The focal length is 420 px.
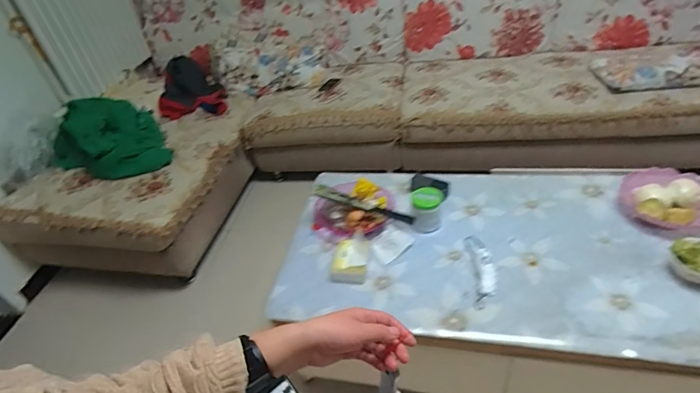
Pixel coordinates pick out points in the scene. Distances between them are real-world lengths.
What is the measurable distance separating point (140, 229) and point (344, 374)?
2.799ft

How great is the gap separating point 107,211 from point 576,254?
5.080 ft

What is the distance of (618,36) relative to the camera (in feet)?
6.676

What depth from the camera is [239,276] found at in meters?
1.801

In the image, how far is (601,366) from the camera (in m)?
0.986

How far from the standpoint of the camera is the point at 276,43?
7.058 feet

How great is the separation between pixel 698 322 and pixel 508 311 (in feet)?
1.331

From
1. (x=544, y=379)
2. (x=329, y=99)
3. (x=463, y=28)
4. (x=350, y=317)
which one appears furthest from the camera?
(x=463, y=28)

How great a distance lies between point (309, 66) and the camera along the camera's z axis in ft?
6.771

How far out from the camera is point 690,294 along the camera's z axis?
1.018 m

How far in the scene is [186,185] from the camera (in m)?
1.624

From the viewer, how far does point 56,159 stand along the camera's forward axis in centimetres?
170.9

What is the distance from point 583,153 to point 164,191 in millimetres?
1772

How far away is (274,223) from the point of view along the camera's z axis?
189.9 cm

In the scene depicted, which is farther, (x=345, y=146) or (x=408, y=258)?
(x=345, y=146)

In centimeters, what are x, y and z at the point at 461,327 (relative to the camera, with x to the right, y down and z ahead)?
(27.5, 32.5, 103.4)

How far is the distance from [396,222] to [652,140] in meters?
1.264

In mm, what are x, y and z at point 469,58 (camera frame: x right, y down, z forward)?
(624, -720, 2176)

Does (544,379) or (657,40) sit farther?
(657,40)

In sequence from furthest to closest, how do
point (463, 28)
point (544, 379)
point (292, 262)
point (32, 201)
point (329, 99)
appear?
point (463, 28) > point (329, 99) > point (32, 201) > point (292, 262) > point (544, 379)

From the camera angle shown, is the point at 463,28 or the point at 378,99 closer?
the point at 378,99

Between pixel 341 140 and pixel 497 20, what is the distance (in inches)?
39.93

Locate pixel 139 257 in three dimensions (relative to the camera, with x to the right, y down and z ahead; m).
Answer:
(-0.826, 0.239, 1.610)
